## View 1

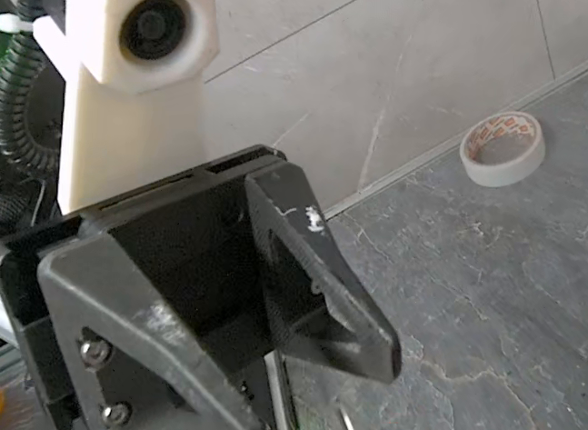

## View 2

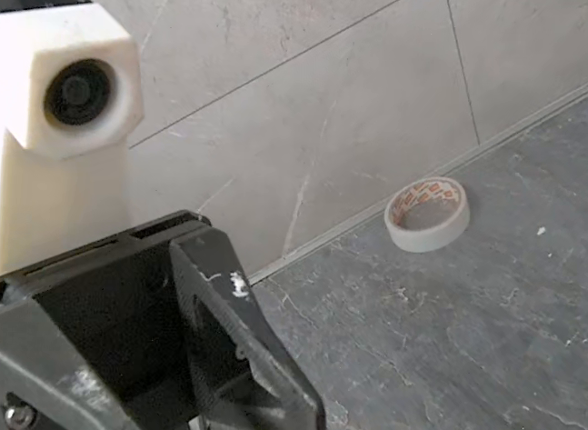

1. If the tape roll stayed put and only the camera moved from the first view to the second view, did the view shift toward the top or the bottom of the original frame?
the top
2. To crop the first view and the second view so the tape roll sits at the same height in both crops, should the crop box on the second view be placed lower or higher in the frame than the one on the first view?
lower
